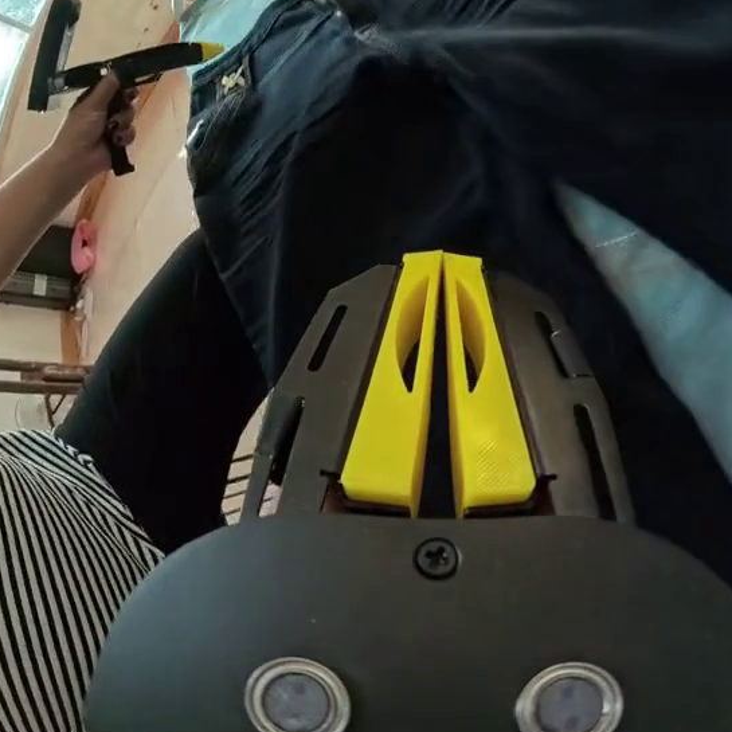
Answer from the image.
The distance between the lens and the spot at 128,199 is 2149 mm.
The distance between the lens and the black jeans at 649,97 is 143 mm.
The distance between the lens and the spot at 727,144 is 122 mm.
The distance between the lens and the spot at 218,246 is 368 mm.
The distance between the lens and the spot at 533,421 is 70 mm.
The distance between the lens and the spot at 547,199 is 196 mm.
